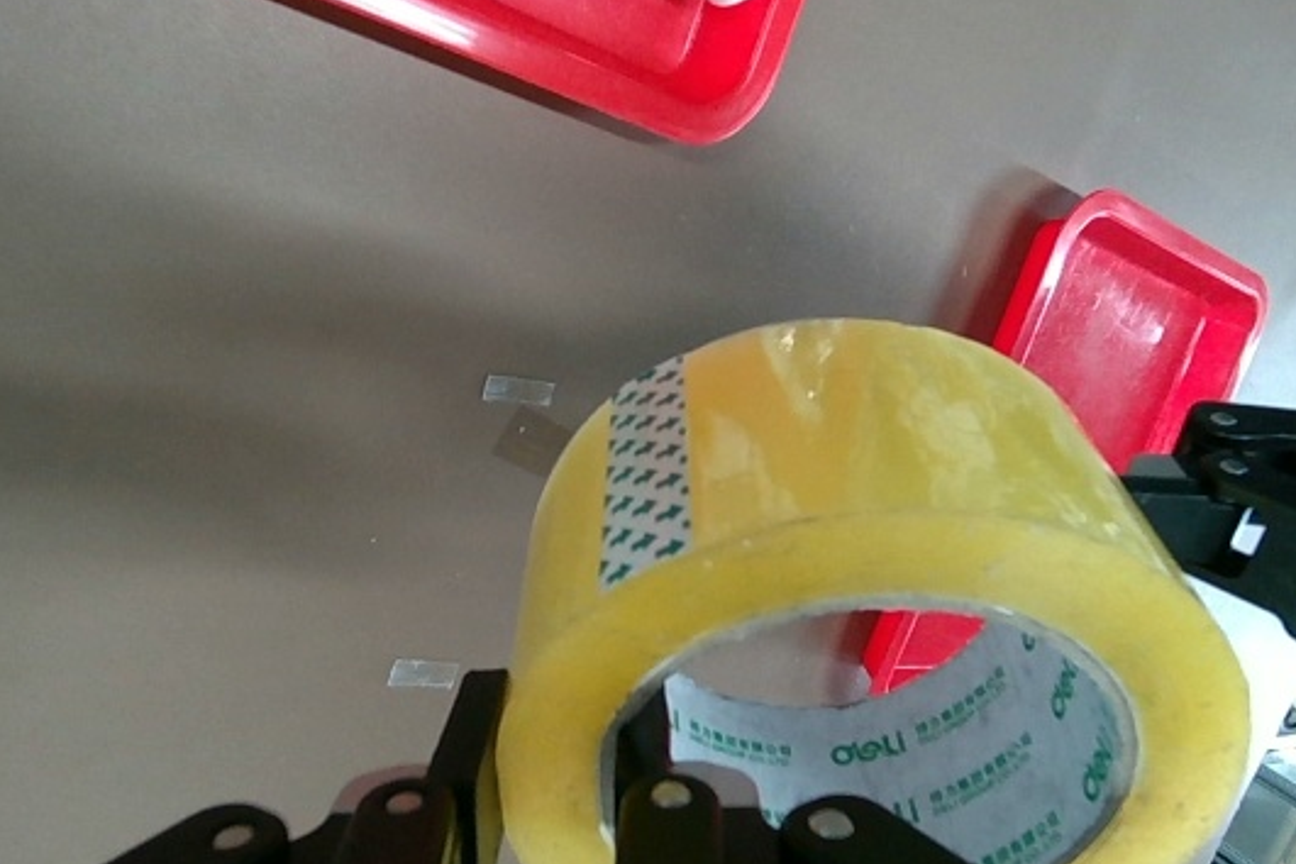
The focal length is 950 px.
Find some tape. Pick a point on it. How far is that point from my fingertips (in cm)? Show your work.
Where the fingertips would meet: pixel (563, 724), depth ≈ 16.4 cm
Tape: pixel (792, 472), depth ≈ 12.5 cm
Forward = object depth - fingertip depth = 12.5 - 16.4 = -3.9 cm
Right of the fingertips ≈ 3.3 cm
Down from the fingertips ≈ -4.8 cm
Total distance = √(forward² + right² + down²) = √((-3.9)² + 3.3² + (-4.8)²) = 7.0 cm
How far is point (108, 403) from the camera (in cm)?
30.6
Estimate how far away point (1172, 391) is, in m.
0.644
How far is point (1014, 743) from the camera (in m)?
0.170
